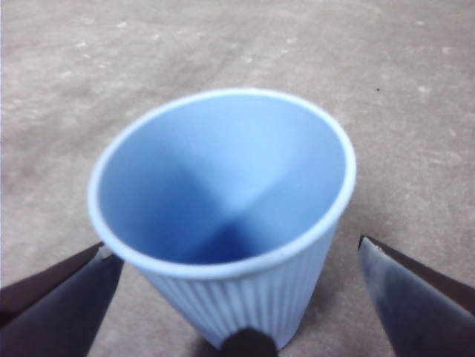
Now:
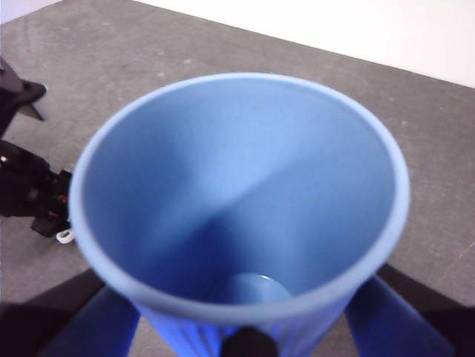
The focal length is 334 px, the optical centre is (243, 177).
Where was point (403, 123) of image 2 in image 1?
[445, 50]
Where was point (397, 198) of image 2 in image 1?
moved
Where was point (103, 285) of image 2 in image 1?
on the gripper
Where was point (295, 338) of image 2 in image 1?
on the gripper
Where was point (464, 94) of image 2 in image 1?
out of view
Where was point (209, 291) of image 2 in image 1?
out of view
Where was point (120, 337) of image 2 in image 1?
on the gripper
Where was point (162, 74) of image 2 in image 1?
[84, 43]
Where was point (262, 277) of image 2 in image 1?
out of view
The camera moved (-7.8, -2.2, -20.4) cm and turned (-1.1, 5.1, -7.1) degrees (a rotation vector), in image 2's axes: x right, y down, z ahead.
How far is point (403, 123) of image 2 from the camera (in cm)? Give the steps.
In image 1: (445, 50)
Lens distortion: small
Without the rotation = (445, 50) rotated by (1.1, -5.1, 7.1) degrees = (421, 72)
Shift in y = 72 - 123 = -51 px
Pixels from centre = 72 - 177 = -105 px
Depth = (focal length * move down - pixels from centre * move ahead) / shift = (334 * (-2.2) - (-105) * (-20.4)) / (-51) = (-734.8 - 2142) / (-51) = -2876.8 / (-51) = 56.4 cm
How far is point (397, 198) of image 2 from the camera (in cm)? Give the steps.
In image 1: it moved, so can't triangulate
Depth by eye ~ 7.0 cm
